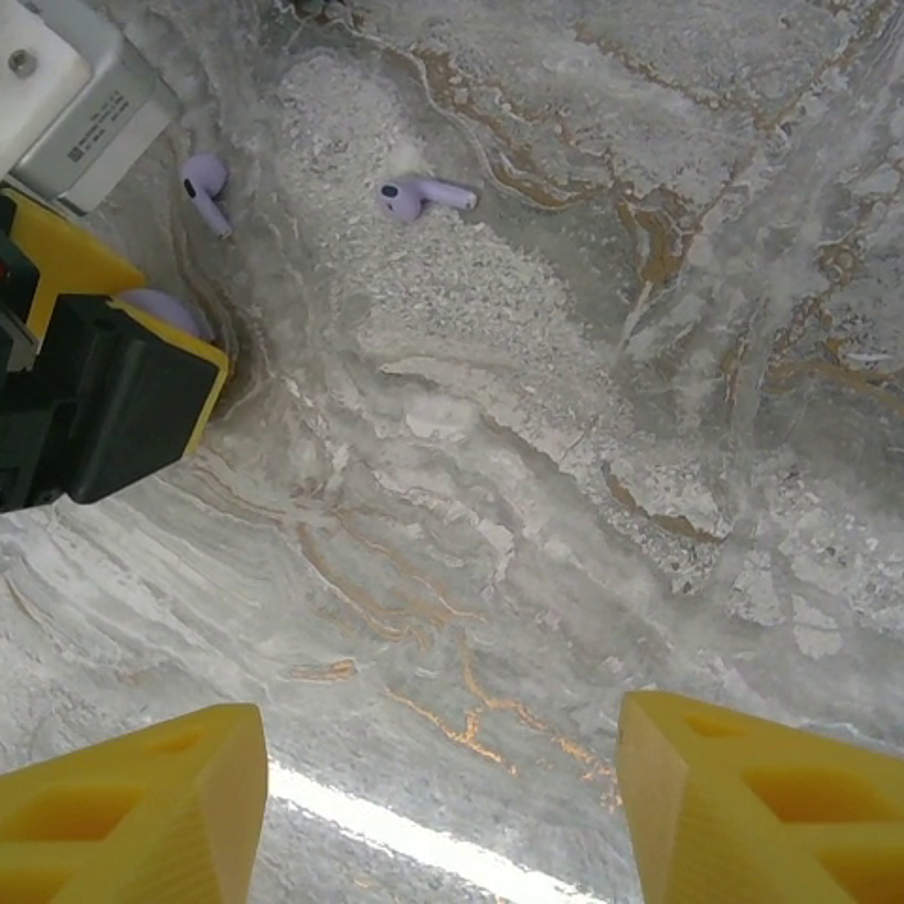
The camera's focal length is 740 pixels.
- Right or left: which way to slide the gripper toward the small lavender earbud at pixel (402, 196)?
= left
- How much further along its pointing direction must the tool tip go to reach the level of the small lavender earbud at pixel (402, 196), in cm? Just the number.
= 18.2
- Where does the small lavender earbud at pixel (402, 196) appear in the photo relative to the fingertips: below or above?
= above
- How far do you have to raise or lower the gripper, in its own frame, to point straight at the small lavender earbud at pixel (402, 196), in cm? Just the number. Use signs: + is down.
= -4.3
